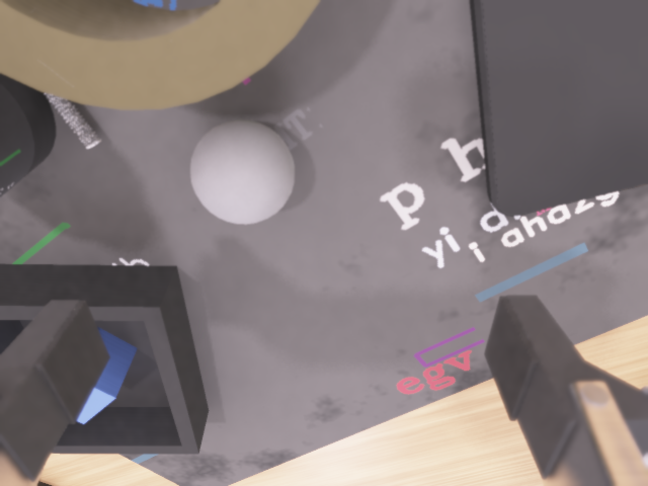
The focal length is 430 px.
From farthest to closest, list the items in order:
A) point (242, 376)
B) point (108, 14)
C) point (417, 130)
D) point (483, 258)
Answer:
point (242, 376) > point (483, 258) > point (417, 130) > point (108, 14)

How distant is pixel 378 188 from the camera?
0.567ft

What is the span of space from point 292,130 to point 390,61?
0.135 feet

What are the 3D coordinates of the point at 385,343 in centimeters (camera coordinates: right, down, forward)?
(3.2, 5.2, 22.5)

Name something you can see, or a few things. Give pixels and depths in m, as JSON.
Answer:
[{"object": "tray", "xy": [142, 386], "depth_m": 0.239}, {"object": "ball", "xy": [242, 171], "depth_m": 0.132}]

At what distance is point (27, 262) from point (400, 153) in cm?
16.8

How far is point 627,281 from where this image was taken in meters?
0.203

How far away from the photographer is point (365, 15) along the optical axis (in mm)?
137

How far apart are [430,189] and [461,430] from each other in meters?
0.180

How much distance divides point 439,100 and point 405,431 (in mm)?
211

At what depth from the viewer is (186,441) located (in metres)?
0.229

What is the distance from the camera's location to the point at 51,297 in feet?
0.576

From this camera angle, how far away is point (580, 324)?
219 millimetres

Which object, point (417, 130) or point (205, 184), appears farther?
point (417, 130)

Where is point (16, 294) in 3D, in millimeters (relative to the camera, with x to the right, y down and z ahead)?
(-125, 21, 177)

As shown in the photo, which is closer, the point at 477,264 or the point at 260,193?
the point at 260,193

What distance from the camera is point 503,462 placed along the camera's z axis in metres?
0.300

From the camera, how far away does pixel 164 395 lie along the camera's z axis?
244 mm
